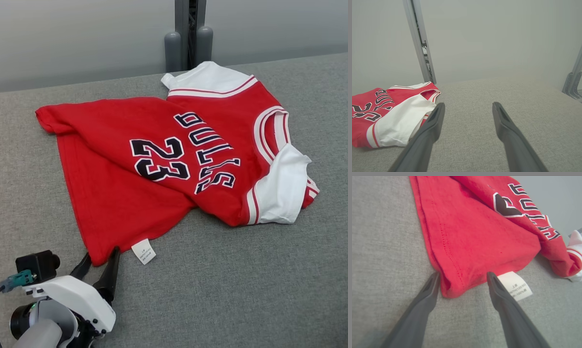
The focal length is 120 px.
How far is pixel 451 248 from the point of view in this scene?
112 millimetres

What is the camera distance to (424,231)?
0.107 meters

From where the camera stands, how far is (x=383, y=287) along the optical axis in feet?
0.238

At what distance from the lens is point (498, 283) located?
0.292ft

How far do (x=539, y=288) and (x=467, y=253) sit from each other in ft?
0.376

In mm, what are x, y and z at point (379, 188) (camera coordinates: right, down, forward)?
(-82, -69, 106)

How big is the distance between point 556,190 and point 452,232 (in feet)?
2.743

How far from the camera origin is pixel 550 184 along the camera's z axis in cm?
62.5

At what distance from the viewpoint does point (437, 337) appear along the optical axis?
0.248ft

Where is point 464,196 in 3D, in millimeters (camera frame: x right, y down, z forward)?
(-3, -86, 158)

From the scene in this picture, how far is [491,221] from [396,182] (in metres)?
0.116

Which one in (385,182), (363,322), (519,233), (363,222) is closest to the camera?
(363,322)

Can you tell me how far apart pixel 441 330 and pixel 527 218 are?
0.569 feet

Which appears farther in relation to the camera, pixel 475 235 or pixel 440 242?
pixel 475 235

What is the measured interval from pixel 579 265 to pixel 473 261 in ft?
0.586

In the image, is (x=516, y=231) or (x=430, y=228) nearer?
(x=430, y=228)

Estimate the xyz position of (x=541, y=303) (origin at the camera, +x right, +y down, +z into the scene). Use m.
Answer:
(0.094, 0.052, 0.145)

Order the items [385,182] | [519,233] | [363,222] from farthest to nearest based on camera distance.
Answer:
[519,233], [385,182], [363,222]

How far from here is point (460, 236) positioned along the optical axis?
0.124 m

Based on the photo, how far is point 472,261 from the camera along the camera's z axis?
4.47 inches

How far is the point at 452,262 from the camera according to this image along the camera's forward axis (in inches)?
4.09

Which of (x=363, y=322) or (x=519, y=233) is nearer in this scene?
(x=363, y=322)

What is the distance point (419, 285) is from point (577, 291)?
30.4 cm
